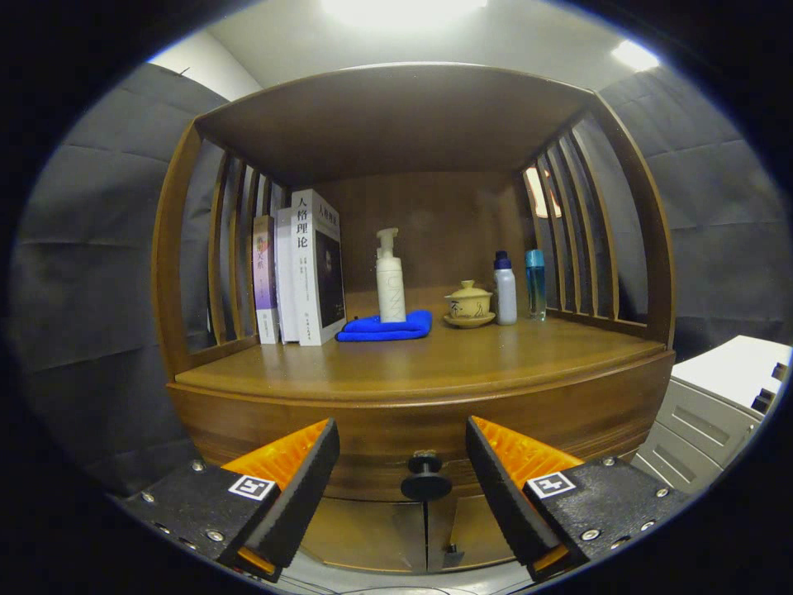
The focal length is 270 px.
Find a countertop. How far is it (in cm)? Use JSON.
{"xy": [425, 364], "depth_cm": 26.6}
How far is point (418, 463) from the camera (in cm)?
17.4
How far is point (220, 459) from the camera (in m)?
0.204
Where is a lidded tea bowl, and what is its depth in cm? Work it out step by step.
Position in the image: (470, 304)
Endpoints: (448, 304), (490, 304)
Size in pixels = 490 - 448 = 42 px
True size ~ 7.1 cm
Distance from the camera = focal length * true size / size in pixels = 270 * 7.1 / 42 = 45.6 cm
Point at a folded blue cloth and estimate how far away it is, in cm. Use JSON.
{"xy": [386, 327], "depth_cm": 39.7}
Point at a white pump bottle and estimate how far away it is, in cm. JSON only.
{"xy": [391, 276], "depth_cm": 43.4}
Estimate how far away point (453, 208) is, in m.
0.519
